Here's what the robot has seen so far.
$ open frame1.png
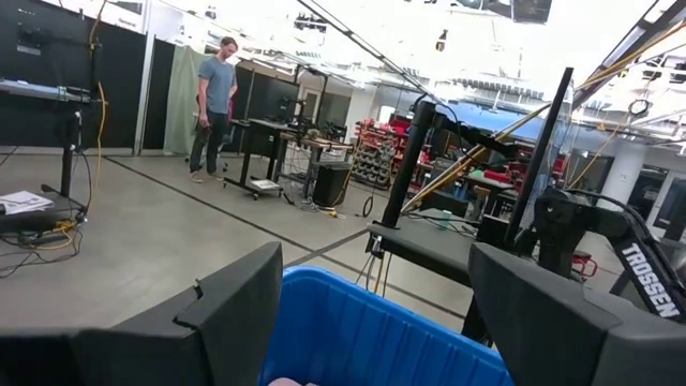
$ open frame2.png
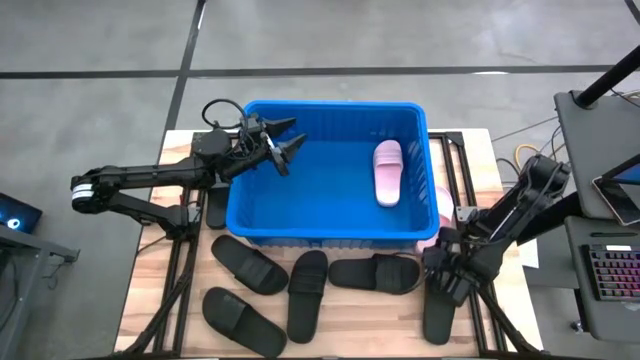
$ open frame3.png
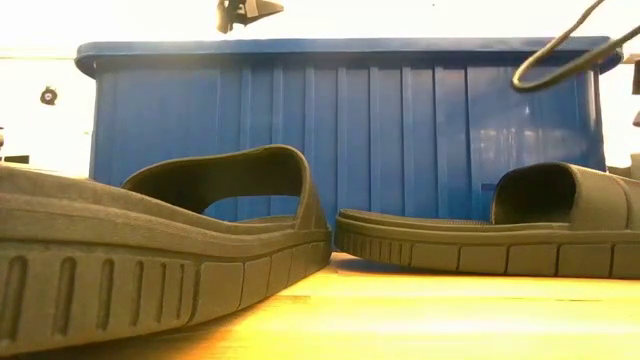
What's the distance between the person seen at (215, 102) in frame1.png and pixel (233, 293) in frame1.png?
15.5 ft

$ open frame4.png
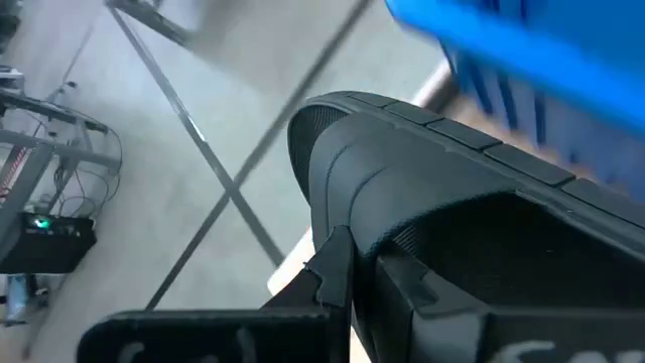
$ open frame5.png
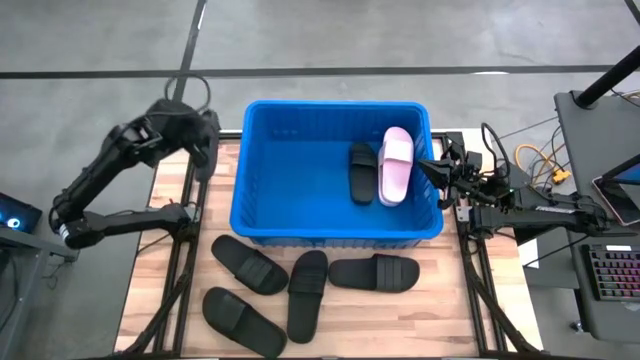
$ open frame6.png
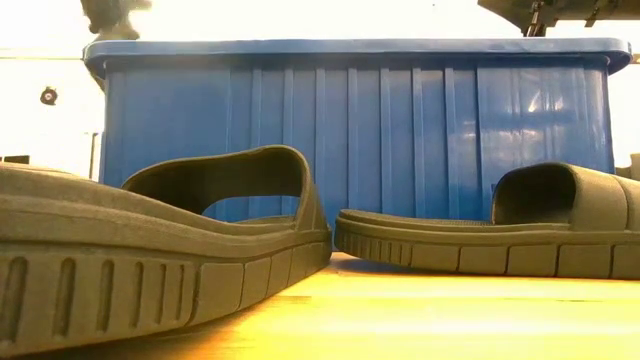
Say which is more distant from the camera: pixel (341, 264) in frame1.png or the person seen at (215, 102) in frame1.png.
I think the person seen at (215, 102) in frame1.png.

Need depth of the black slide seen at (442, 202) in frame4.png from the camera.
I'd estimate 0.3 ft.

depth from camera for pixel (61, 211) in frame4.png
The camera is 9.8 ft from pixel (61, 211) in frame4.png.

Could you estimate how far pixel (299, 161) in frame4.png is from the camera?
It's about 0.6 ft away.

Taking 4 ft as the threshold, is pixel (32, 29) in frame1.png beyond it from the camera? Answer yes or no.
yes

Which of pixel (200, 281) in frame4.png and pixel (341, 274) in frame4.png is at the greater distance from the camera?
Looks like pixel (200, 281) in frame4.png.

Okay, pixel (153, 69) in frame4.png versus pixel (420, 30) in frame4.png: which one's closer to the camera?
That would be pixel (420, 30) in frame4.png.

